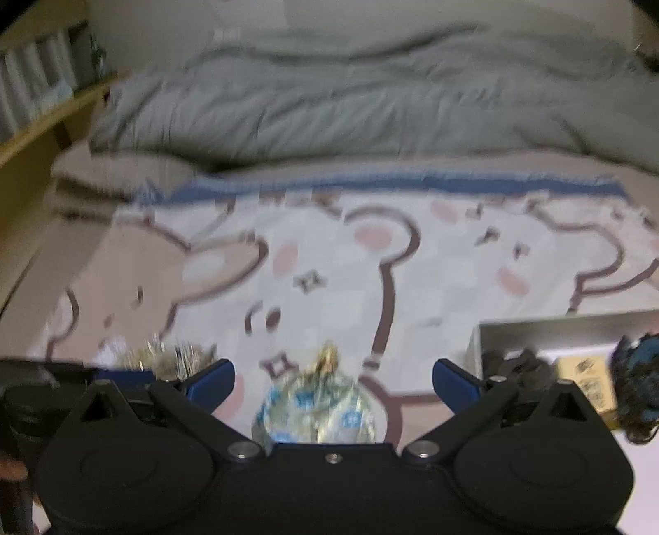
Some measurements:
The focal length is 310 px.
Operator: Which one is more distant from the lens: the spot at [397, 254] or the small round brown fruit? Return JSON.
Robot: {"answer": null}
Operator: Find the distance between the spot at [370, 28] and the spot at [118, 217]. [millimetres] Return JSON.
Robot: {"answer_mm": 929}
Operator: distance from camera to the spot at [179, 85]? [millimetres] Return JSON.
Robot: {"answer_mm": 520}
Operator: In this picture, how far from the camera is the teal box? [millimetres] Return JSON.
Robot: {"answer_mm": null}
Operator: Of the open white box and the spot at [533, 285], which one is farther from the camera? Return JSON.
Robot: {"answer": "spot at [533, 285]"}
